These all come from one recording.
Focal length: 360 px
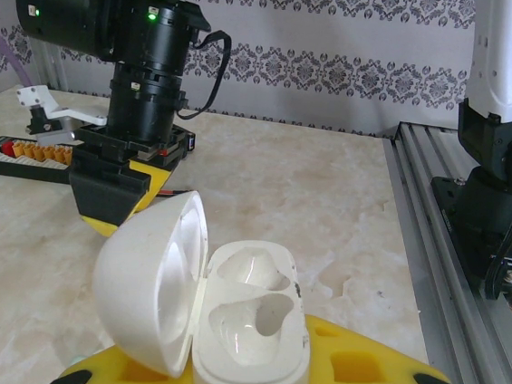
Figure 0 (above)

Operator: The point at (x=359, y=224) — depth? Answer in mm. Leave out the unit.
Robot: 407
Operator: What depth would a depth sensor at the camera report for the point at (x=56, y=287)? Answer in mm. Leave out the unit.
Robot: 298
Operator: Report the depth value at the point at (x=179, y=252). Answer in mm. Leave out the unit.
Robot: 68
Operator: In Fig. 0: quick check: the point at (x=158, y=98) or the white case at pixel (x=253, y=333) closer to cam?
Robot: white case at pixel (x=253, y=333)
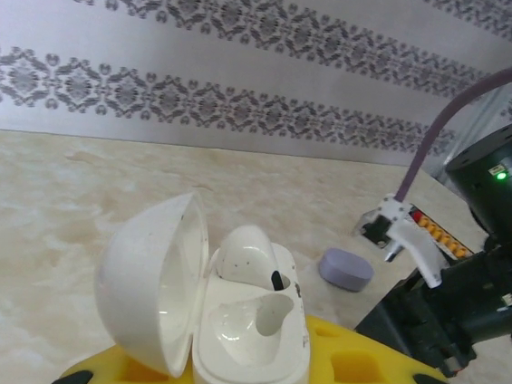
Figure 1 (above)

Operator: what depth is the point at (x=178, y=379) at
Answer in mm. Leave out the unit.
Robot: 59
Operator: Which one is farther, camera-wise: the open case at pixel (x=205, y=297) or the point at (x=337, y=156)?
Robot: point at (x=337, y=156)
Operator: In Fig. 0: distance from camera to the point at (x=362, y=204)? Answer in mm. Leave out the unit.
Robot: 440
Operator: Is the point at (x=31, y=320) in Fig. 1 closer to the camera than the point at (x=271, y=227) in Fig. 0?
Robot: Yep
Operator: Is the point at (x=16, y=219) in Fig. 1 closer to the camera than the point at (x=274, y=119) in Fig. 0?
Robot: Yep
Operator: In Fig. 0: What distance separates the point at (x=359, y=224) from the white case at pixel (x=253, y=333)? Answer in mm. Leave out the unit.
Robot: 360
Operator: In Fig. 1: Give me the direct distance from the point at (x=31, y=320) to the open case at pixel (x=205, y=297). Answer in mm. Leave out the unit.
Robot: 251
